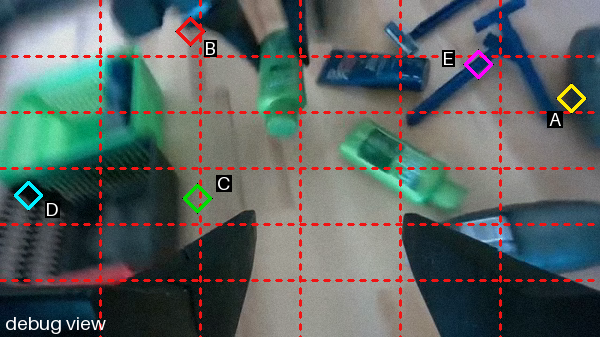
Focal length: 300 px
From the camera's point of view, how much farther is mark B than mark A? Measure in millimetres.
167 mm
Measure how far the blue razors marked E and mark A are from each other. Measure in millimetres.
78 mm
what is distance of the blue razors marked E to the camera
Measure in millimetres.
281 mm
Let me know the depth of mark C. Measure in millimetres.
301 mm
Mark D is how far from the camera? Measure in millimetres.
285 mm
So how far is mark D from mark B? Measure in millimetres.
277 mm
